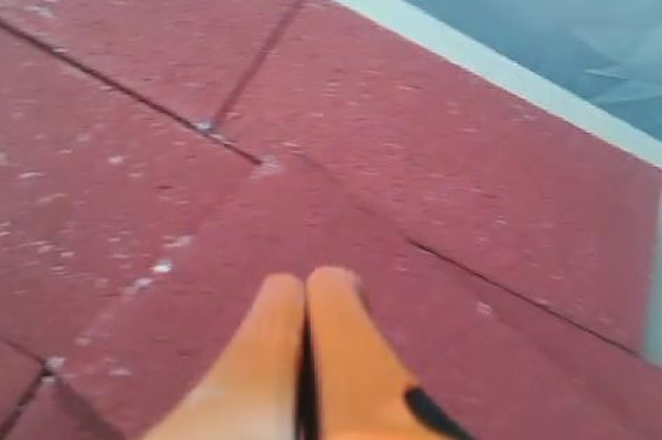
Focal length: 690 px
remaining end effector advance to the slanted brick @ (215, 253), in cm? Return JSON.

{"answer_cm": 12.1}

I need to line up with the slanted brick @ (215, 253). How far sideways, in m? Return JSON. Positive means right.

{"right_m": -0.034}

